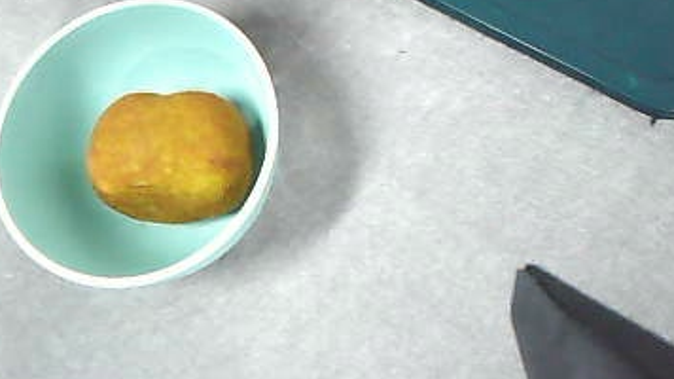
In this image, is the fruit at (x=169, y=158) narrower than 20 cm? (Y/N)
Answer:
Y
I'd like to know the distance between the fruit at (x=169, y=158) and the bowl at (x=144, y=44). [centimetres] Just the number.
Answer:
7.1
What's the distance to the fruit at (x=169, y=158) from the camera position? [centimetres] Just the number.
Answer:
34.0
